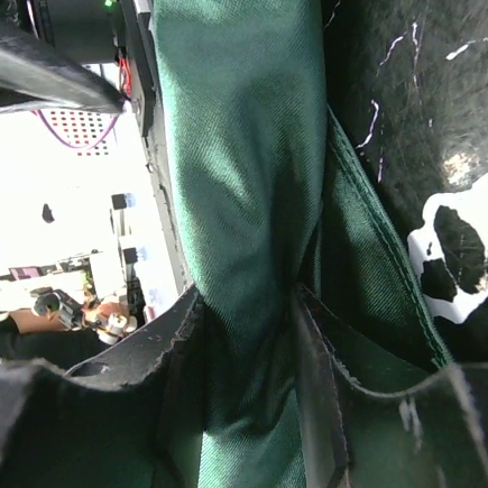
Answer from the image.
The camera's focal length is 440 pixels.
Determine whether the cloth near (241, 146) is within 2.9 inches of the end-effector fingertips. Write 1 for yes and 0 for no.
1
